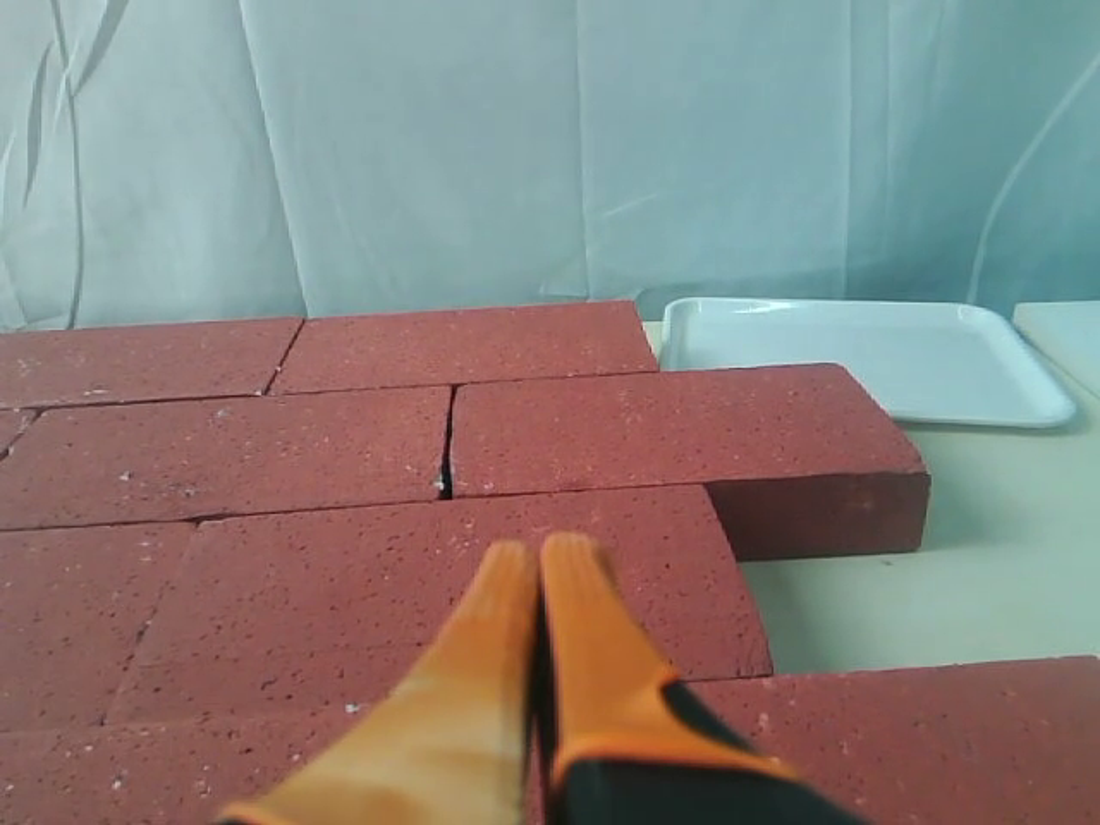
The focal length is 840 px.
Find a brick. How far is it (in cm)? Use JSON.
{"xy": [808, 471], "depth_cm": 41.5}
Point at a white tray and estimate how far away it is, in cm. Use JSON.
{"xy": [934, 361], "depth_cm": 62.3}
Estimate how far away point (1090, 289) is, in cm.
74.0
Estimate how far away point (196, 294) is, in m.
0.721
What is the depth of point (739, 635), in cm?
32.1
